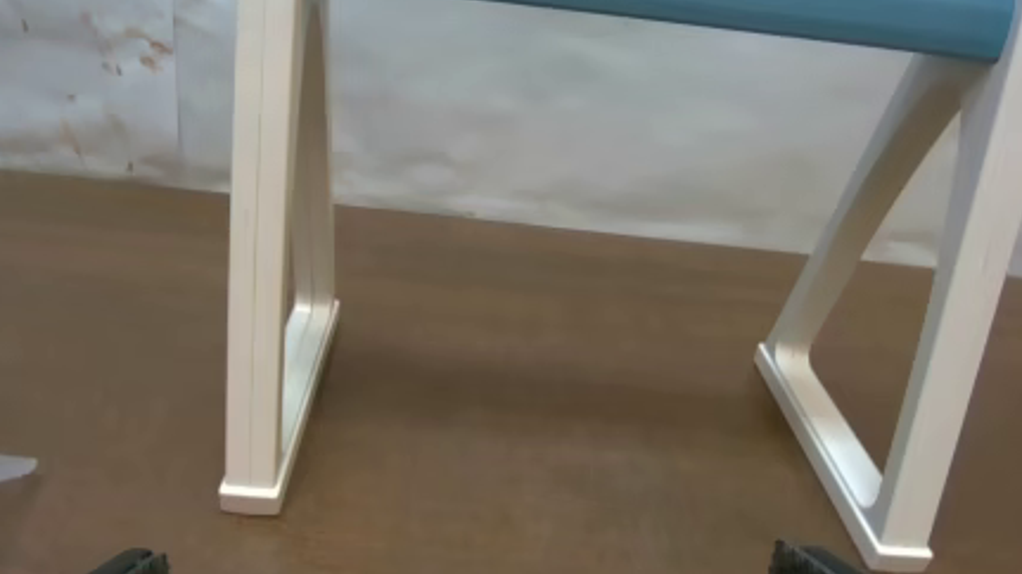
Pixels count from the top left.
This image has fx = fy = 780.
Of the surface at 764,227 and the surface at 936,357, the surface at 936,357 is higher.
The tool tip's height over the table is 7.0 inches.
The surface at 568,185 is 1.3 inches above the table.
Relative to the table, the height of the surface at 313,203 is 3.5 inches.
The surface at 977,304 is 4.9 inches above the table.
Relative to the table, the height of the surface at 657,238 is 0.0 inches.
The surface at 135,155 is 0.8 inches above the table.
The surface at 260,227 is 4.8 inches above the table.
